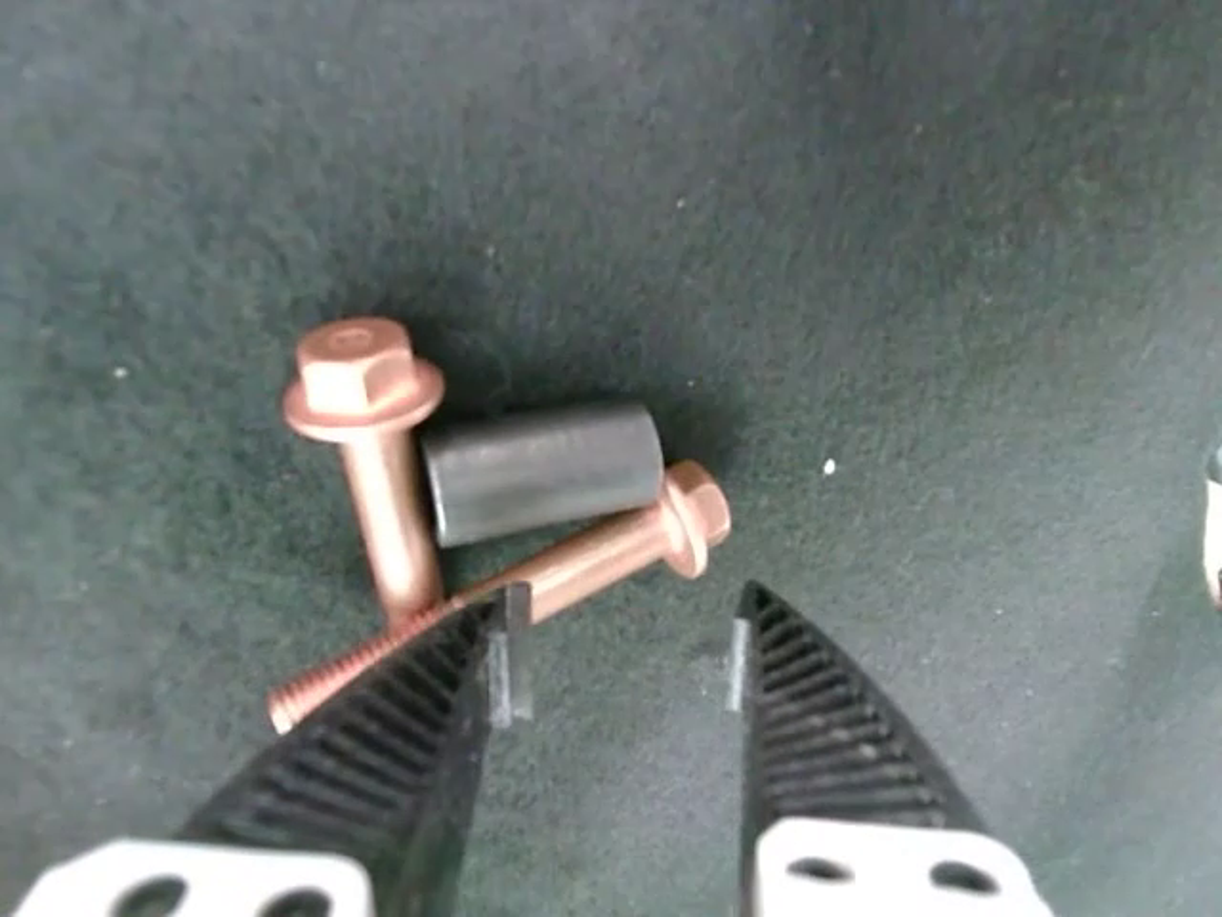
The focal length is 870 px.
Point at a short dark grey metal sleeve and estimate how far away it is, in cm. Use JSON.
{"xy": [539, 469], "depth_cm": 13.7}
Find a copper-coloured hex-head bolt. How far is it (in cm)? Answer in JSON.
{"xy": [386, 501], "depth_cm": 13.3}
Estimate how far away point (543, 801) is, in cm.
18.5
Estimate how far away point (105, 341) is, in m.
0.124
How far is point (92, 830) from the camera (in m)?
0.158
